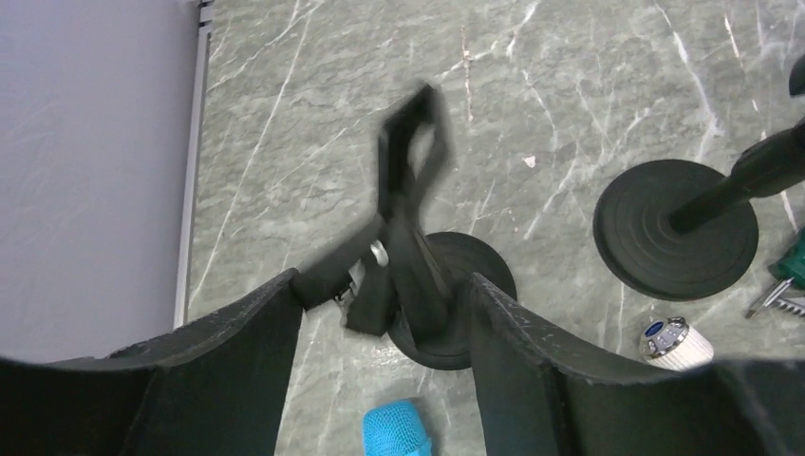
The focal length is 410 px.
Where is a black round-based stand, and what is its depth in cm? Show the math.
Pixel: (680, 266)
Opposite edges: (621, 174), (727, 287)
Apparent size = sqrt((727 - 621)**2 + (287 - 174)**2) = 155 px
Physical size ~ 10.8 cm
Depth = focal length * physical size / apparent size = 410 * 10.8 / 155 = 28.6 cm
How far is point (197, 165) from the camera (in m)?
0.426
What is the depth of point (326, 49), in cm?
42.6
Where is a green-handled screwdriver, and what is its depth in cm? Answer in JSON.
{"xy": [786, 270], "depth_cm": 27.8}
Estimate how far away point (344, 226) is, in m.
0.371
